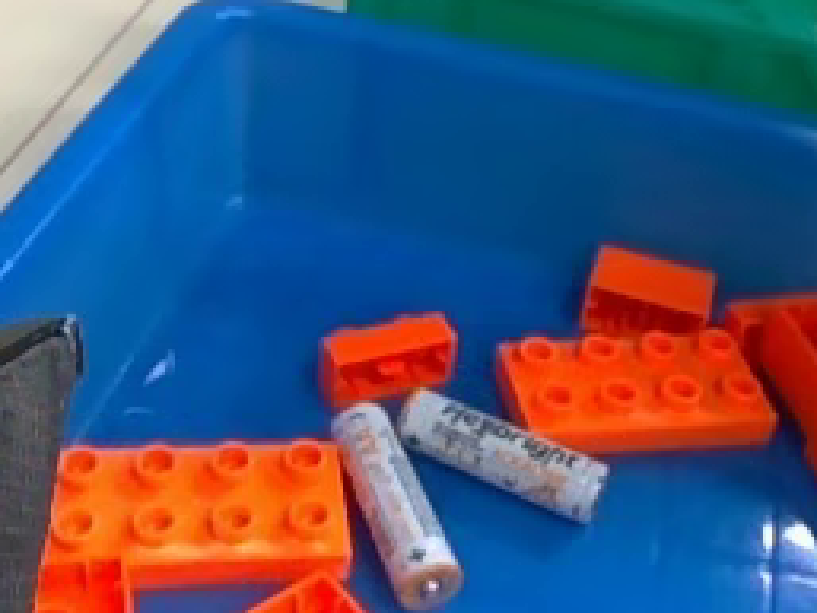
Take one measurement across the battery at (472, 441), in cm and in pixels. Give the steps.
Real size ~ 4.6 cm
Edges: (402, 410), (600, 498)
Size in the image = sqrt((600 - 402)**2 + (498 - 410)**2) = 217 px
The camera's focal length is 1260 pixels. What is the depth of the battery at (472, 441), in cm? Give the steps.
Distance = focal length * real size / size in the image = 1260 * 4.6 / 217 = 26.7 cm
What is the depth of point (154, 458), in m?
0.248
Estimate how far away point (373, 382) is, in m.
0.286
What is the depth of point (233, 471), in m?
0.247
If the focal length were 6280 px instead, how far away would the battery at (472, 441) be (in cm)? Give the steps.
Distance = focal length * real size / size in the image = 6280 * 4.6 / 217 = 133.1 cm
